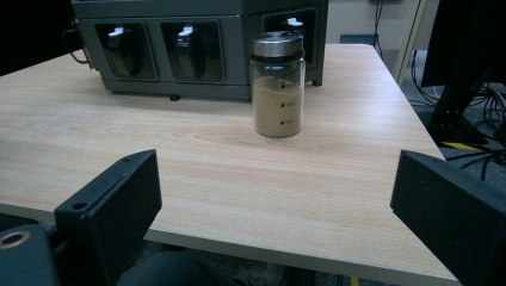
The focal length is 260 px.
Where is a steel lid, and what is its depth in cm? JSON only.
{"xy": [276, 45], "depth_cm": 23.4}
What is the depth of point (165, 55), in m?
0.356
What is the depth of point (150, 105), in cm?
38.0
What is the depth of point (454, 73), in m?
1.182
